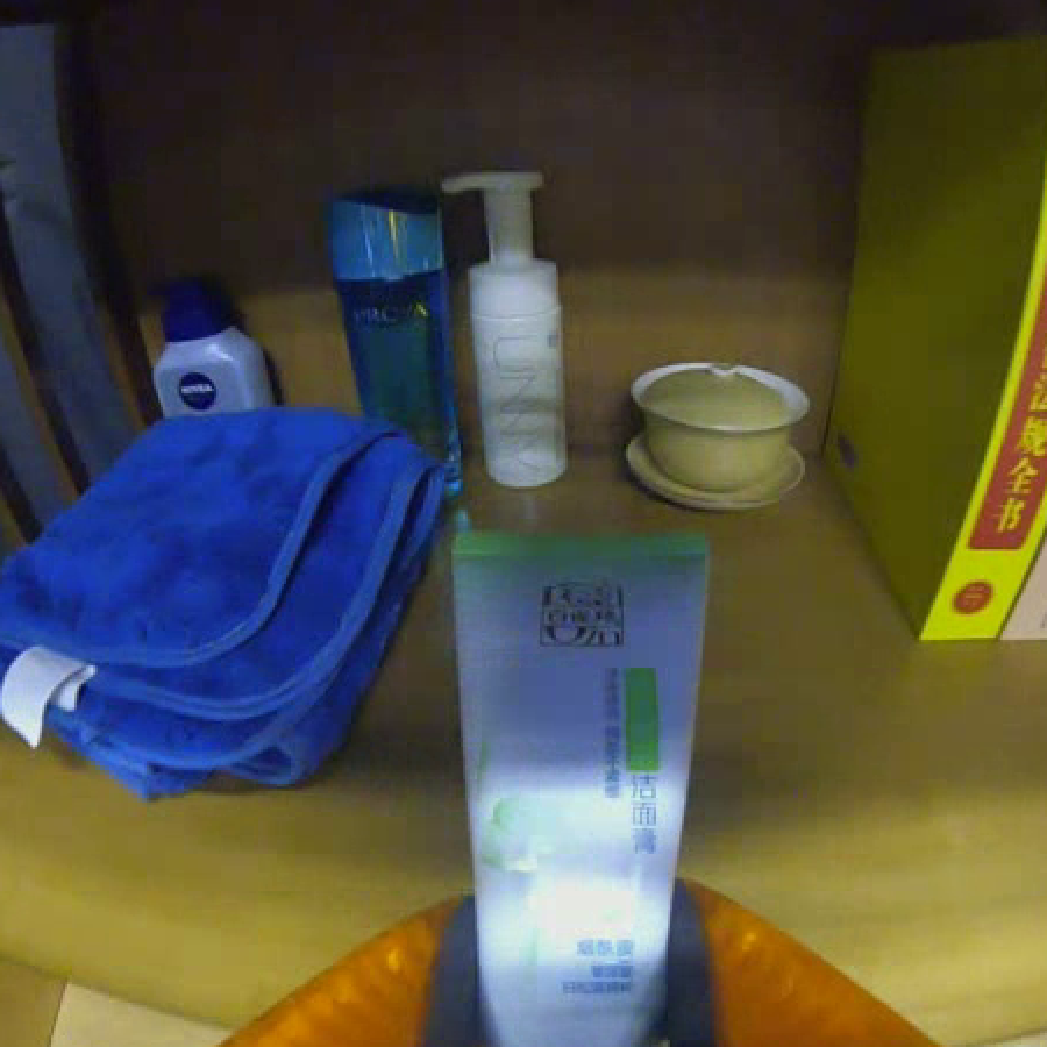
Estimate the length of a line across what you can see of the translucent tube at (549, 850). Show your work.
True span ~ 3.3 cm
Opposite edges: (471, 848), (678, 854)
Apparent span = sqrt((678 - 471)**2 + (854 - 848)**2) = 207 px
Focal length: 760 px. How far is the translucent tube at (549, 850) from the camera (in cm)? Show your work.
Distance = focal length * true span / apparent span = 760 * 3.3 / 207 = 12.1 cm
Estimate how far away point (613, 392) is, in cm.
40.5
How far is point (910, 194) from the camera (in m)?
0.256
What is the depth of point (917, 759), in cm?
24.8
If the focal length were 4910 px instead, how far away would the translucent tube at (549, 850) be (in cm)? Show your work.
Distance = focal length * true span / apparent span = 4910 * 3.3 / 207 = 78.3 cm
